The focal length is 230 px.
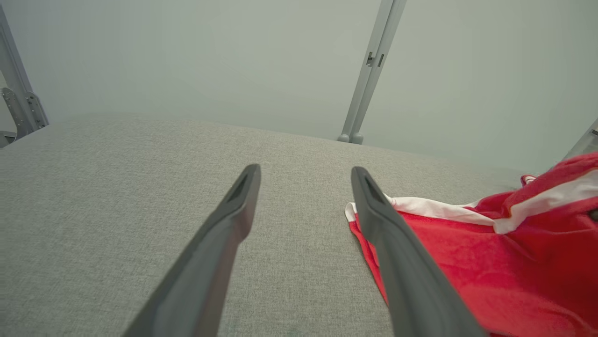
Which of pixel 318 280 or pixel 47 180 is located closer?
pixel 318 280

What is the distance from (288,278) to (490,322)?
170 mm

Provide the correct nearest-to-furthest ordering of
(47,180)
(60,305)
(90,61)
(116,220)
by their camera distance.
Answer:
1. (60,305)
2. (116,220)
3. (47,180)
4. (90,61)

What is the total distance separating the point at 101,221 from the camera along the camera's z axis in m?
0.201

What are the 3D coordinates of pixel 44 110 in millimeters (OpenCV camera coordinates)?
(-766, -150, 644)

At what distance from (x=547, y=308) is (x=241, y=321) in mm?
267

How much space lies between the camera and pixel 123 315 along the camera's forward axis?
5.86 inches

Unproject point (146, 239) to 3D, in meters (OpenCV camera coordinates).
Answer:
(-0.132, 0.068, 0.194)

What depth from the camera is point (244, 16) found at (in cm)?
55.4

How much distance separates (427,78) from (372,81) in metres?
0.170

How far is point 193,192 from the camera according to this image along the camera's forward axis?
0.248m

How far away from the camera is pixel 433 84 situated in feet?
2.273

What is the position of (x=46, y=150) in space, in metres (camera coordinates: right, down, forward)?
(-0.318, -0.013, 0.271)

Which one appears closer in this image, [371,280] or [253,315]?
[253,315]

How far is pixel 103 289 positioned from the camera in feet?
0.518

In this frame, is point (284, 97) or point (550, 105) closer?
point (284, 97)

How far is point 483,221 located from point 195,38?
27.03 inches

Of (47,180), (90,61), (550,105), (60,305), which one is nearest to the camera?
(60,305)

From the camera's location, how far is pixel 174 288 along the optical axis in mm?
54

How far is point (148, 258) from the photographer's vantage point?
7.17 inches

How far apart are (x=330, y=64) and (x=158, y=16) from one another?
0.447 meters

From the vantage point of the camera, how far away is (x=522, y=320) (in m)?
0.179

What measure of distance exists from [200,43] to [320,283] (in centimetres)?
62.3
